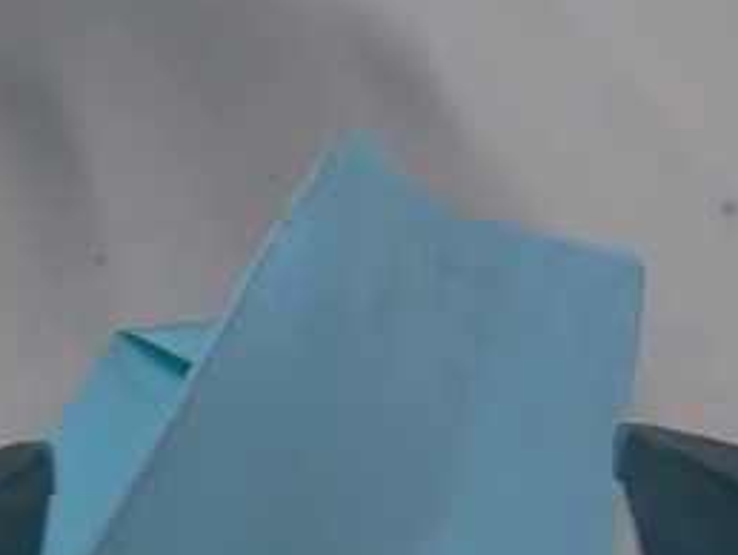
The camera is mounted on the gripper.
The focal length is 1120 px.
how far away is the surface at (x=244, y=484) from the surface at (x=441, y=424)
Answer in inches.
Answer:
1.3 in
What is the true 3D distance from the surface at (x=461, y=221) to the surface at (x=121, y=41)? Answer in inches.
Answer:
3.4 in
How far does the surface at (x=244, y=484) lie from the point of view of this shot? Answer in inches.
Answer:
4.3 in
Work out which of the surface at (x=441, y=424) and the surface at (x=52, y=15) is closer to the camera.
Answer:
The surface at (x=441, y=424)
